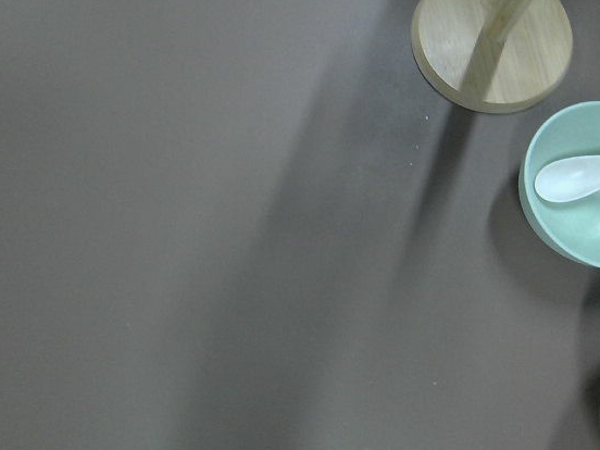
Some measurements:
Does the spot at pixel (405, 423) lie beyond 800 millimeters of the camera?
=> No
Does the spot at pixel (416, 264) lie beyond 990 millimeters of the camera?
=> No
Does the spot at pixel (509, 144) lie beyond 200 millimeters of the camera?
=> Yes
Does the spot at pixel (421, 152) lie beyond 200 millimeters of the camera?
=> Yes
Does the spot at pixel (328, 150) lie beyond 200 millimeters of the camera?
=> Yes
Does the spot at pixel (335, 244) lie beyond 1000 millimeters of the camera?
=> No
